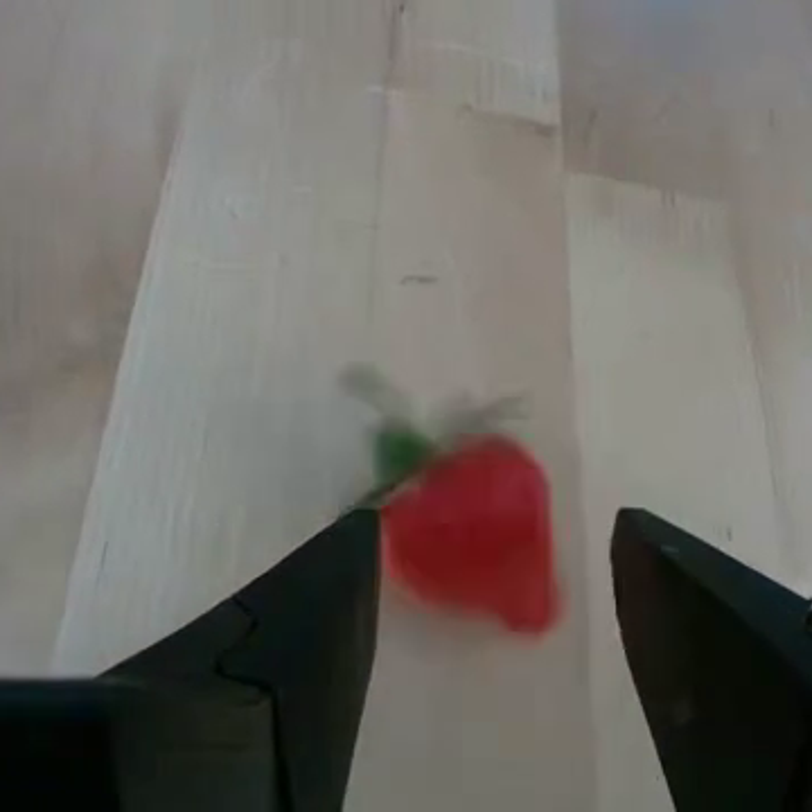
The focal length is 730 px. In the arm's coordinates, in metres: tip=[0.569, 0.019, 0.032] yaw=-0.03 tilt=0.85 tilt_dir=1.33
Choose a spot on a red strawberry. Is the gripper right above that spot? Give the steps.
Red strawberry: pixel (468, 515)
Spot straight below the gripper: (457, 584)
Offset right in the image ≈ 0.002 m
Offset up in the image ≈ 0.011 m
Image right, in the arm's axes = (cos(yaw), sin(yaw)) = (cos(-0.03), sin(-0.03)) = (1.000, -0.030)
Image up, in the arm's axes = (-sin(yaw), cos(yaw)) = (0.030, 1.000)
Move = offset right × image right + offset up × image up = 0.002 × (1.000, -0.030) + 0.011 × (0.030, 1.000) = (0.002, 0.011) m
New position = tip + move = (0.569, 0.019) + (0.002, 0.011) = (0.571, 0.030) m
Distance to move = √(0.002² + 0.011²) = 0.011 m
Lined up (within 0.02 m)? 0.011 < 0.02, so yes
